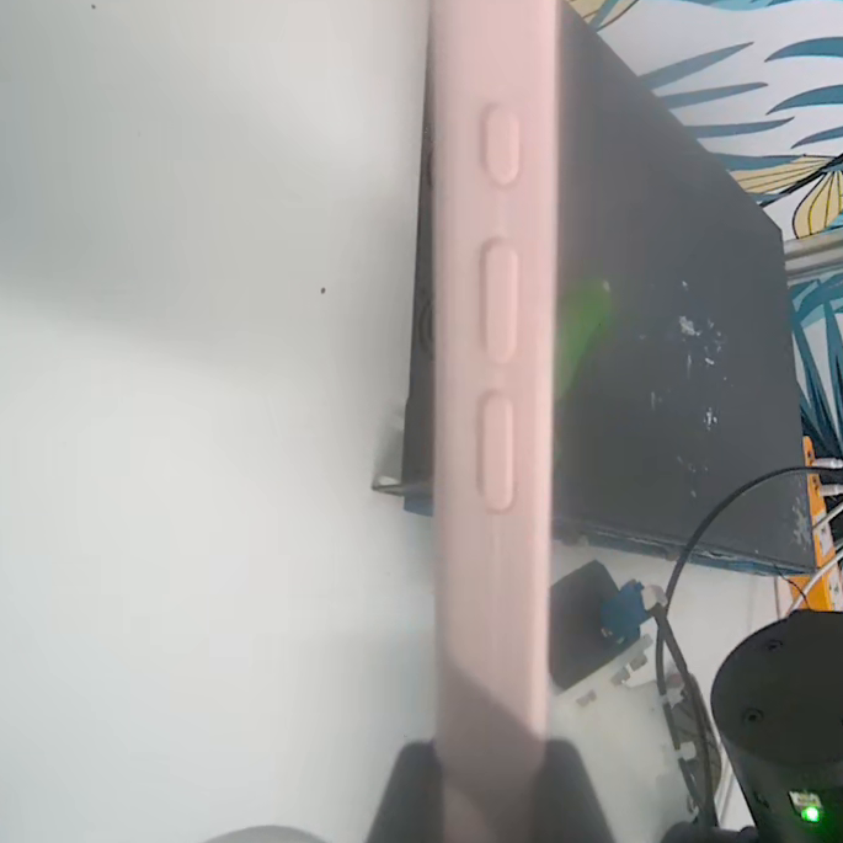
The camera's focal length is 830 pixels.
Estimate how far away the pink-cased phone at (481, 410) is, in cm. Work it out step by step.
Real span ≈ 1.0 cm
Edge pixels: (436, 410), (550, 410)
Span in the image = 550 - 436 = 114 px
Distance = focal length · real span / span in the image = 830 · 1.0 / 114 = 7.3 cm
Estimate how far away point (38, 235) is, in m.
0.26
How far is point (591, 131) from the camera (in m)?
0.49
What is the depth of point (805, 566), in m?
0.64
